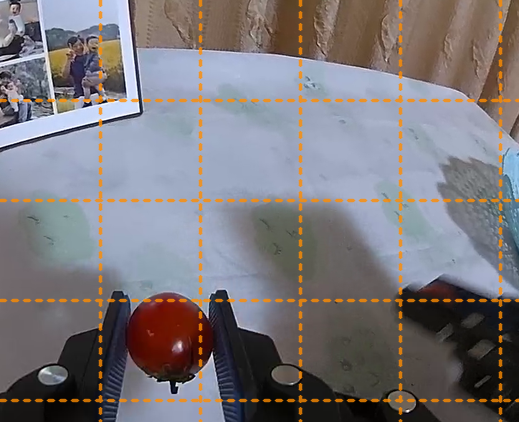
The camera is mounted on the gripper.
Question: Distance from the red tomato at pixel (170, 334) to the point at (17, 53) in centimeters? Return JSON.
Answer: {"result_cm": 27}

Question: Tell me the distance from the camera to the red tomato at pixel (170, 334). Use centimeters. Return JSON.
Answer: {"result_cm": 10}

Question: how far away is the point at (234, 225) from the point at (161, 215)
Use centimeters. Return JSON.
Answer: {"result_cm": 5}

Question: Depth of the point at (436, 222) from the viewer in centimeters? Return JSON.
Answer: {"result_cm": 32}

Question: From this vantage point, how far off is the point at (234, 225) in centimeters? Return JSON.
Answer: {"result_cm": 26}

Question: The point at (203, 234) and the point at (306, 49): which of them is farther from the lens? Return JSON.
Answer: {"result": "point at (306, 49)"}

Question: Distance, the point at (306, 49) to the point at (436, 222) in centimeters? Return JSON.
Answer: {"result_cm": 47}

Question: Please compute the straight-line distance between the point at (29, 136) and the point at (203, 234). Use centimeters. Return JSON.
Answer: {"result_cm": 18}

